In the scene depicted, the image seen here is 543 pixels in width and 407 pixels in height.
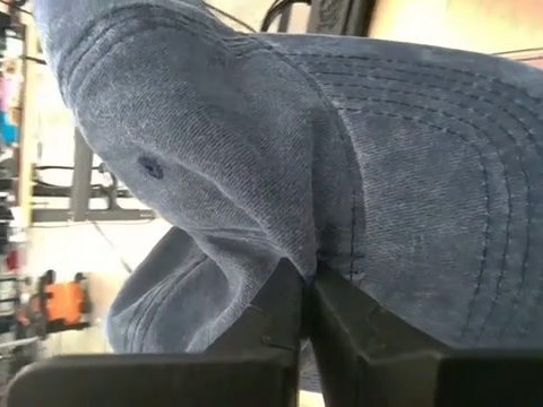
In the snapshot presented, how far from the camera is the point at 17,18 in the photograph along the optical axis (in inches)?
90.06

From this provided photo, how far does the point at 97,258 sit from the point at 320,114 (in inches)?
160.93

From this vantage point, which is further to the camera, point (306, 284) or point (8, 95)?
point (8, 95)

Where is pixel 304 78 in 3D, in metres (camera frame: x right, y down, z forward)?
(0.011, -0.042, 0.123)

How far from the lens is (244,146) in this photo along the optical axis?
97 millimetres

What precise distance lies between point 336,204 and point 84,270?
449.6 centimetres

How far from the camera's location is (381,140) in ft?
0.39

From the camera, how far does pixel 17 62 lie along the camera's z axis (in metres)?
2.33

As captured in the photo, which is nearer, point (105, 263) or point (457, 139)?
point (457, 139)

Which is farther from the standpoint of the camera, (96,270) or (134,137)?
(96,270)

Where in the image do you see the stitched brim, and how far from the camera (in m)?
(453, 192), 0.116 m

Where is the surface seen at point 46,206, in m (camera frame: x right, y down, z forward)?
(-1.697, 0.021, 2.710)

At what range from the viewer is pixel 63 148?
9.912 ft

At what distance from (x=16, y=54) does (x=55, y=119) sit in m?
0.68

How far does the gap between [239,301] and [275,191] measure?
3.5cm

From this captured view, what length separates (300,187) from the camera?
99 millimetres

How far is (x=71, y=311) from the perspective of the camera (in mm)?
3702

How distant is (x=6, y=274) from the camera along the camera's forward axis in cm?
425.7
